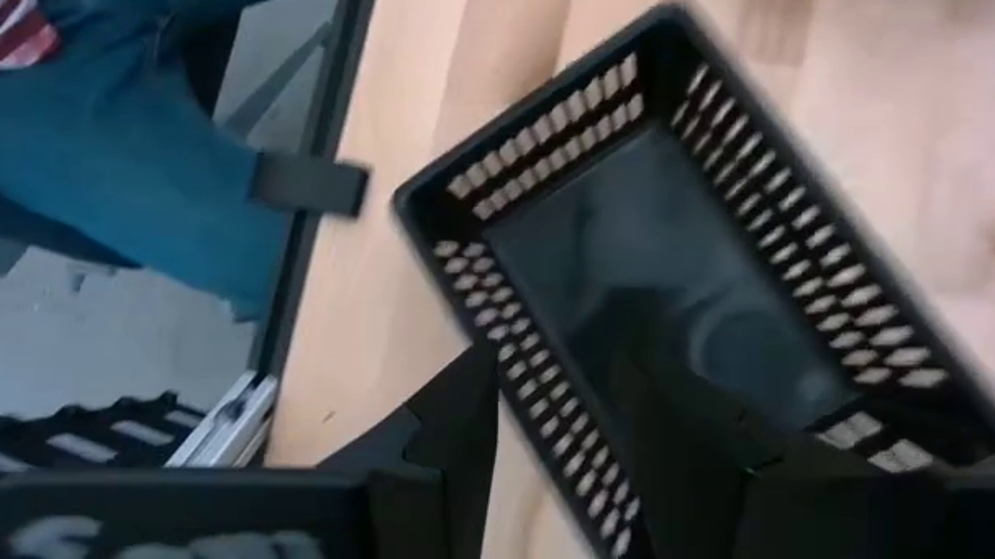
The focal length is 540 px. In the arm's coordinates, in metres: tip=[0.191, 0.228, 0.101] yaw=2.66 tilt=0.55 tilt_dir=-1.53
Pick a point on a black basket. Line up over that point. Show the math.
Black basket: pixel (628, 225)
Going straight down, the gripper lands at: (610, 342)
Offset right in the image ≈ 0.008 m
Offset up in the image ≈ 0.046 m
Image right, in the arm's axes = (cos(yaw), sin(yaw)) = (cos(2.66), sin(2.66)) = (-0.886, 0.463)
Image up, in the arm's axes = (-sin(yaw), cos(yaw)) = (-0.463, -0.886)
Move = offset right × image right + offset up × image up = 0.008 × (-0.886, 0.463) + 0.046 × (-0.463, -0.886) = (-0.028, -0.037) m
New position = tip + move = (0.191, 0.228) + (-0.028, -0.037) = (0.163, 0.191) m
Length of the move = √((-0.028)² + (-0.037)²) = 0.046 m
Lined up to begin with (within 0.02 m)? 0.046 ≥ 0.02, so no
